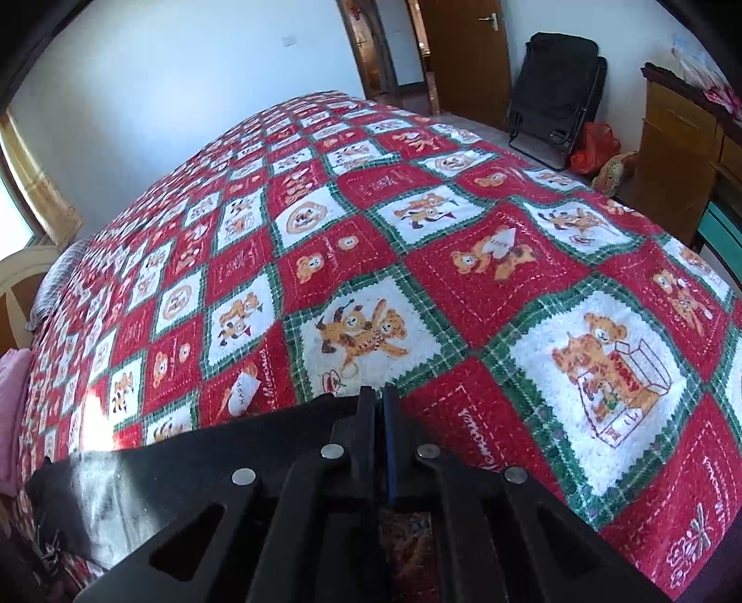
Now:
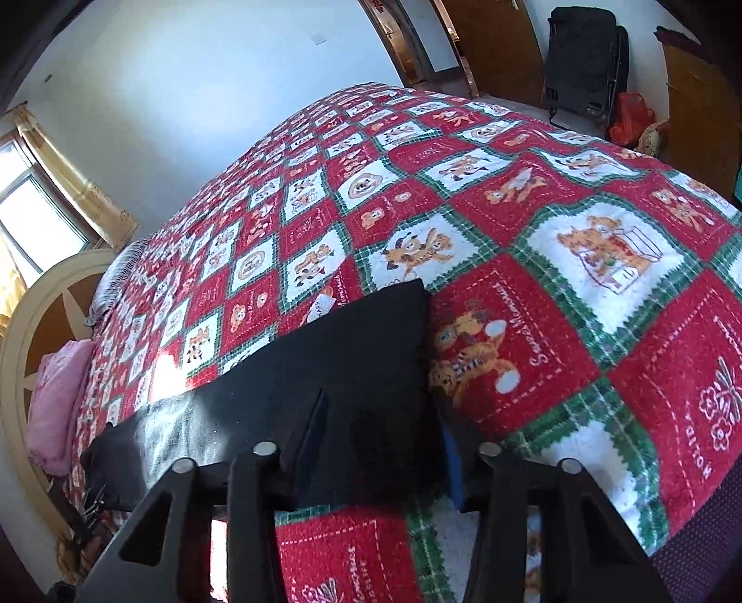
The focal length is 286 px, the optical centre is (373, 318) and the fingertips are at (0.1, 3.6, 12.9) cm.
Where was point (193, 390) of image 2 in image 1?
[119, 452]
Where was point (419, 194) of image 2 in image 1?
[369, 242]
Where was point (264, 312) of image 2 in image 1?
[185, 371]
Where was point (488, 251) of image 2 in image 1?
[453, 352]
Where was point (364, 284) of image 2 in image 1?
[293, 368]
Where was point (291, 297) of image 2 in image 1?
[214, 359]
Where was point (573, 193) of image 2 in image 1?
[565, 270]
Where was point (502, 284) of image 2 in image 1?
[471, 411]
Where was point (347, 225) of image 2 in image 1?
[280, 270]
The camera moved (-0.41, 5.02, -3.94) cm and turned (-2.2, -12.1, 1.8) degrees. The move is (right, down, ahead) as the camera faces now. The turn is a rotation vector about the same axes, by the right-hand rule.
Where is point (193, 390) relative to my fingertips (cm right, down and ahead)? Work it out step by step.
Match in image 1: (119, 452)
Lens distortion: too large to triangulate
Depth by eye ~ 26.0 cm
Right of the camera ~ -19.7 cm
Down from the camera ~ 7.9 cm
Offset = (right, down, depth) - fingertips = (-19.7, 7.9, 26.0) - (0.1, 3.6, 12.9) = (-19.8, 4.3, 13.1) cm
If I closed now, would that point be between the fingertips? no
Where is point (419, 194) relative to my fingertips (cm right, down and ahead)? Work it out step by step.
Match in image 1: (369, 242)
Lens distortion: too large to triangulate
Depth by eye ~ 25.6 cm
Right of the camera ~ 4.5 cm
Down from the camera ~ -12.0 cm
Offset = (right, down, depth) - fingertips = (4.5, -12.0, 25.6) - (0.1, 3.6, 12.9) = (4.4, -15.6, 12.7) cm
If I closed now, would that point be between the fingertips? no
